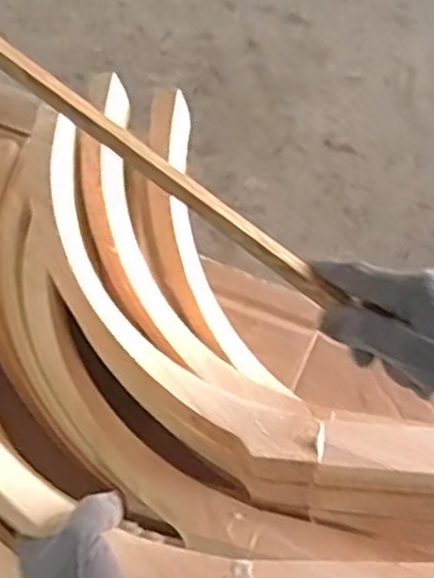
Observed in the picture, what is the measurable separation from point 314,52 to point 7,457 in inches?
64.95

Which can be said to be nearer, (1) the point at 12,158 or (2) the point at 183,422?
(2) the point at 183,422

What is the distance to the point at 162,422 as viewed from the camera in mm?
660

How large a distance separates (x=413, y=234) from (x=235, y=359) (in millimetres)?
1038

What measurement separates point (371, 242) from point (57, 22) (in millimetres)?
1051

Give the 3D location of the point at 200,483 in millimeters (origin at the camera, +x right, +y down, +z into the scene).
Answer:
(-15, 176, 634)

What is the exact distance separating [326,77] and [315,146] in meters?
0.213

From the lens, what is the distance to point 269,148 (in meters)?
1.790

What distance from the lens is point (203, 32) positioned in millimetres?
2015

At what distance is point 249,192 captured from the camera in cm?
173.9

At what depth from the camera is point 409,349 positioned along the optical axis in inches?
15.91

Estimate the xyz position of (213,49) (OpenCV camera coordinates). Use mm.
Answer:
(1, -586, 1975)

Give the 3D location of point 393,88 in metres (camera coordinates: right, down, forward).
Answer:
(0.445, -0.487, 1.886)

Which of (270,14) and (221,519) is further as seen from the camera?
(270,14)

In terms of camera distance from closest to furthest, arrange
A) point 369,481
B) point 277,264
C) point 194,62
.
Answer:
1. point 277,264
2. point 369,481
3. point 194,62

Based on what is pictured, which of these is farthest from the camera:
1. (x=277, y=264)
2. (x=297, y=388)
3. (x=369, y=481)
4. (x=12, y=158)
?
(x=12, y=158)

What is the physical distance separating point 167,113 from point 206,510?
0.480 meters

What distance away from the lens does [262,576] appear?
45.6 cm

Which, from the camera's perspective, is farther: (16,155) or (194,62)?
(194,62)

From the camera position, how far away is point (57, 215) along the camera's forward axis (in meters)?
0.721

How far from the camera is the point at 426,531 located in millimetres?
585

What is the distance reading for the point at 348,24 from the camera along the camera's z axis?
2.009 meters

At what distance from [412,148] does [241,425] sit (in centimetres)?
136.6
